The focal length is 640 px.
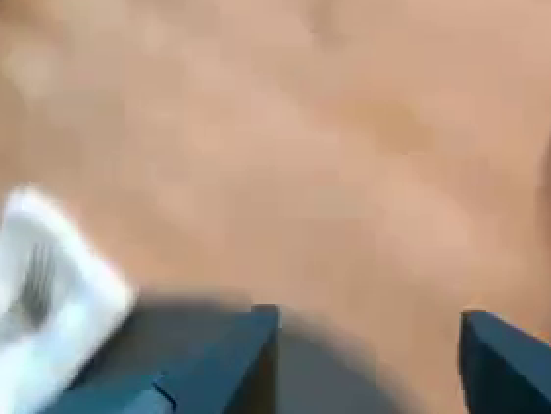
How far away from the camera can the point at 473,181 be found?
1.069ft

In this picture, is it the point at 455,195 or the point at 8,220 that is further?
the point at 8,220

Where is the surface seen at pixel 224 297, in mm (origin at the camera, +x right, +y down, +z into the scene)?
(-28, 52, 365)

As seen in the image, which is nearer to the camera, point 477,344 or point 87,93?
point 477,344

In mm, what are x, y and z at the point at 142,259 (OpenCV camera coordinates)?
(-81, 33, 396)

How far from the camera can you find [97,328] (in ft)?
1.253

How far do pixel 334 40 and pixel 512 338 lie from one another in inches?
12.54

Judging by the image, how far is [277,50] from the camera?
0.399 m

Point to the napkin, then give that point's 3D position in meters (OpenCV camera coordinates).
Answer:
(16,377), at (-0.160, 0.106, 0.401)

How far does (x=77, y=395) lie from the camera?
0.383 meters

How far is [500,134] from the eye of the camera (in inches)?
12.85

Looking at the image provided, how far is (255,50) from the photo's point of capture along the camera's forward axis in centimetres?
40.6

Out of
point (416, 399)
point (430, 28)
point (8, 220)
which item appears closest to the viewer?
point (416, 399)

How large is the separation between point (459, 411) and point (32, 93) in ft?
1.200

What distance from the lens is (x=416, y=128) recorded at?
34.7 cm

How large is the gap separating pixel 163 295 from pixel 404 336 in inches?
5.78

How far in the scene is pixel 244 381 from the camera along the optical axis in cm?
7.4

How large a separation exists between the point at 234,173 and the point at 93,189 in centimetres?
10.3
